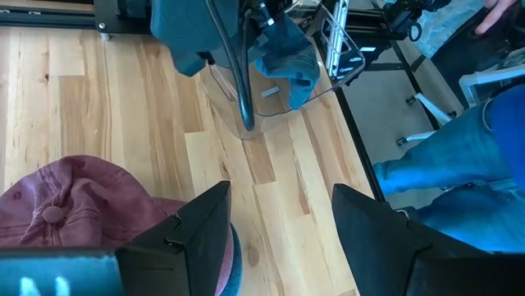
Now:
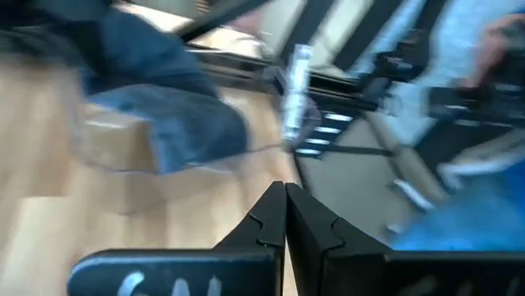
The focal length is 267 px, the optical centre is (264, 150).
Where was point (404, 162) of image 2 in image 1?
[422, 76]
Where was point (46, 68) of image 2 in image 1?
[157, 40]
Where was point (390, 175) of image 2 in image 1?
[410, 89]
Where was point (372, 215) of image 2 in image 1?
[388, 128]
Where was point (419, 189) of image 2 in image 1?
[435, 101]
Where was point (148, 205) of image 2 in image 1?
[252, 133]
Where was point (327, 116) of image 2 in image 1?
[359, 49]
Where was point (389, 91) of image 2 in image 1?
[415, 21]
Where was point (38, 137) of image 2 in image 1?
[175, 94]
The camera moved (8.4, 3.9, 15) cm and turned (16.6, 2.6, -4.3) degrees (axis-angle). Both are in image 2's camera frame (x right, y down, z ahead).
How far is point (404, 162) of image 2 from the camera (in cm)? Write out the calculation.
In image 1: (422, 76)
Lens distortion: small
With the camera's turn undone = (422, 76) rotated by (-16.6, -2.6, 4.3) degrees = (404, 167)
Shift in y = 167 − 162 = 5 px, too small to triangulate
Depth by eye ≈ 215.1 cm
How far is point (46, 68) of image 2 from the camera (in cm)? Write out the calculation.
In image 1: (157, 40)
Lens distortion: small
With the camera's turn undone = (157, 40) rotated by (-16.6, -2.6, 4.3) degrees = (157, 114)
Shift in x = 157 − 46 = 111 px
Pixels from centre = 157 − 264 = -107 px
Depth = (focal length × move right − pixels from centre × move ahead) / shift = (267 × 8.4 − (-107) × 15) / 111 = (2242.8 − (-1605)) / 111 = 3847.8 / 111 = 34.7 cm
